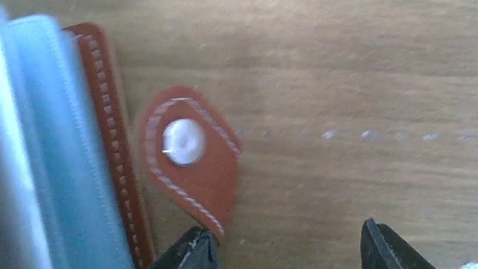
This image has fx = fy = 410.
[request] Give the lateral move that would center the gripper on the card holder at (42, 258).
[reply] Left by 1.9 inches
